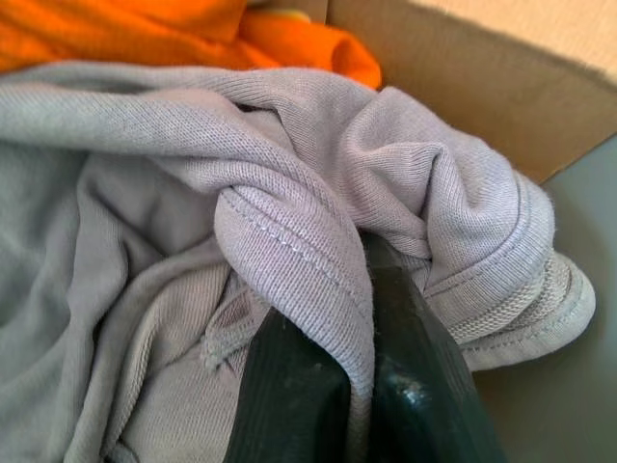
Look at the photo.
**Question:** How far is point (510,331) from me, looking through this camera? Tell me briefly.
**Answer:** Looks like 8.9 centimeters.

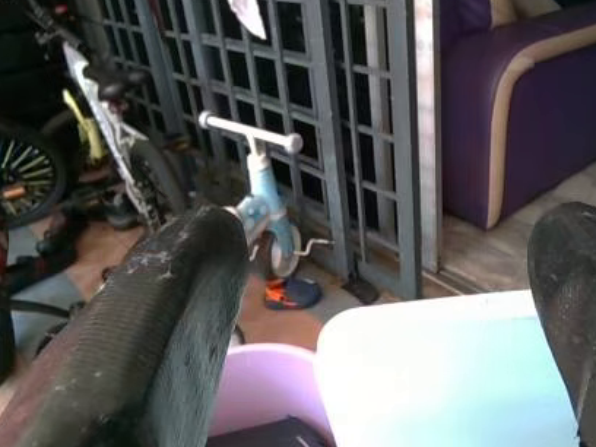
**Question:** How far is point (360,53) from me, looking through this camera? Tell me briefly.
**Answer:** Looks like 116.5 centimeters.

